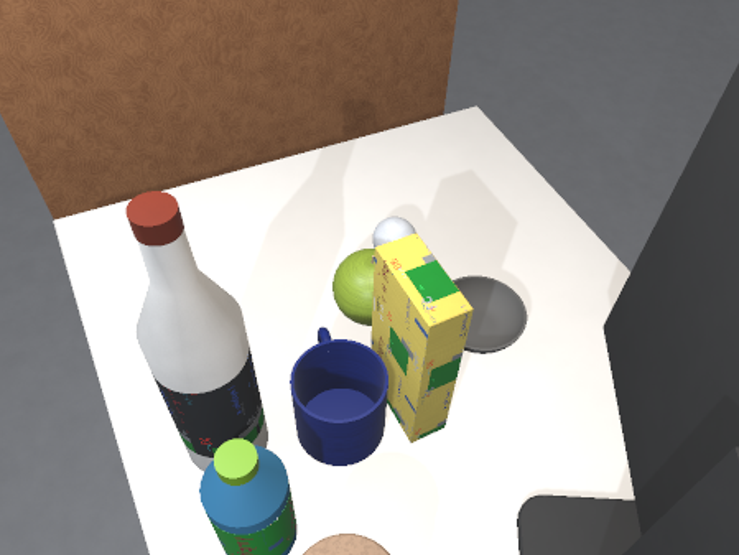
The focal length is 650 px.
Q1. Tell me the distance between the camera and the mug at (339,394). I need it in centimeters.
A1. 65.8 centimeters or so.

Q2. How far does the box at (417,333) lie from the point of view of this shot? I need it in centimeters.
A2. It's about 51.0 centimeters away.

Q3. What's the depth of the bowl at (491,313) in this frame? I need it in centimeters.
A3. Its depth is about 73.0 centimeters.

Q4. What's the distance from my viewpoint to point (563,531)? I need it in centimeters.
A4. It's about 56.3 centimeters away.

